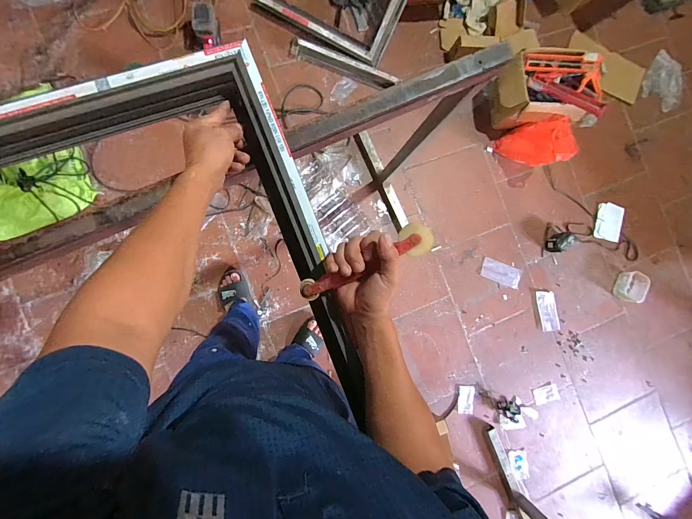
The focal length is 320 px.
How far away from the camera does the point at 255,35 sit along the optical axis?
54.18 inches

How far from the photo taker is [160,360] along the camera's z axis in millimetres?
1248

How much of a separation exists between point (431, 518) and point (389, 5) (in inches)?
60.41

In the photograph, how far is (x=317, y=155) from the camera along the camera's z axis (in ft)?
4.485

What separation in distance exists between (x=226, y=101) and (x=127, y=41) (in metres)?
1.211

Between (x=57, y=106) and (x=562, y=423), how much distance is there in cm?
200.8

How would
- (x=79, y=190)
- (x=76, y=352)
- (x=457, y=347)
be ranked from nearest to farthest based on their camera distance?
(x=76, y=352) → (x=79, y=190) → (x=457, y=347)

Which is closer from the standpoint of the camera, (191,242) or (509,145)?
(191,242)

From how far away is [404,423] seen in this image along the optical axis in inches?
16.72

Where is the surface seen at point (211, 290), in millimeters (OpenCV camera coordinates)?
(-540, 126, 1303)

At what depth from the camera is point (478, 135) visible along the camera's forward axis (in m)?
1.456

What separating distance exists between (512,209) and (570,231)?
0.289 meters

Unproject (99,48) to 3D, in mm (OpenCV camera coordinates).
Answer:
(-976, -835, 1285)

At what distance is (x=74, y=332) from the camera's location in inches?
10.13

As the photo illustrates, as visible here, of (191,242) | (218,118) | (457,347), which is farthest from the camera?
(457,347)

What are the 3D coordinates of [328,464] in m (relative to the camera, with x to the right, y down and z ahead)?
(-0.017, 0.203, 0.322)

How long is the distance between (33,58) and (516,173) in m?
2.017

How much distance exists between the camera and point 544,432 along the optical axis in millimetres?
1475

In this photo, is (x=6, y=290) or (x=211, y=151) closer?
(x=211, y=151)

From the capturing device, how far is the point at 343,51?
1.378m

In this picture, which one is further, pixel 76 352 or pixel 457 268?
pixel 457 268

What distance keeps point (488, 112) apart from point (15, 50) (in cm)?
193.4

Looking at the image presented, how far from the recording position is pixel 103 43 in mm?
1286
